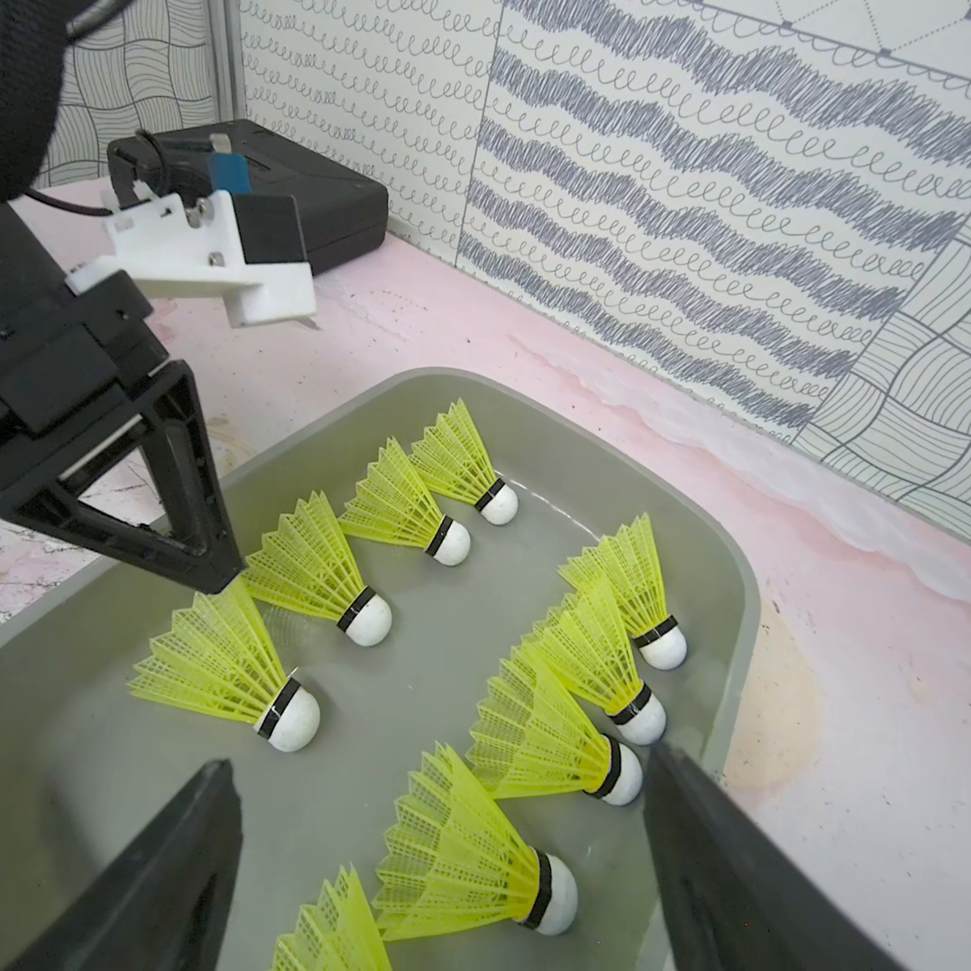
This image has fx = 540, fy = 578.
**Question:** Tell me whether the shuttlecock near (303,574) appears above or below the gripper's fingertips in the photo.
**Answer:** The shuttlecock near (303,574) appears above the gripper's fingertips in the photo.

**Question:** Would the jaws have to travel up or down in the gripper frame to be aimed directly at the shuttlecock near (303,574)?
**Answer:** You'd move down.

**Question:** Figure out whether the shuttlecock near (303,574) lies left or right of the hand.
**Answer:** It's left for the shuttlecock near (303,574).

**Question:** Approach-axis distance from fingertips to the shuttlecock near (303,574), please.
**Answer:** 16.6 cm or so.

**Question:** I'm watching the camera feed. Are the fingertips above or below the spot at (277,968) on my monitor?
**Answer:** The fingertips appear above the spot at (277,968) in the image.

